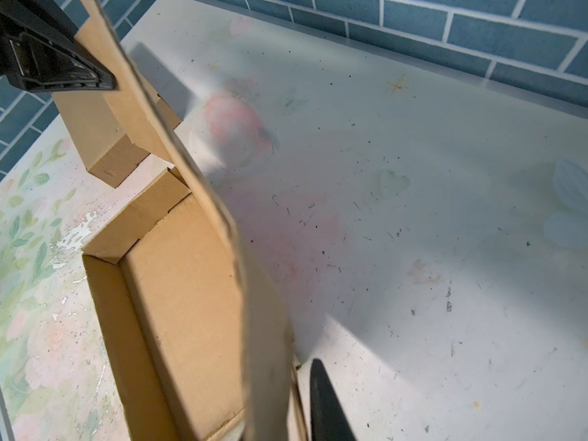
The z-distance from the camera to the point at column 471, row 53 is 32 cm.
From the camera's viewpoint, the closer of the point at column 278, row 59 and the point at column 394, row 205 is the point at column 394, row 205.
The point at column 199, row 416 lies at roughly 26 cm from the camera.
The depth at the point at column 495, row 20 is 28 cm.
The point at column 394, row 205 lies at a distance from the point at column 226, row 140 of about 27 cm.
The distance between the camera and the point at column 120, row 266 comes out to 37 cm.
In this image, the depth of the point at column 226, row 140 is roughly 40 cm.
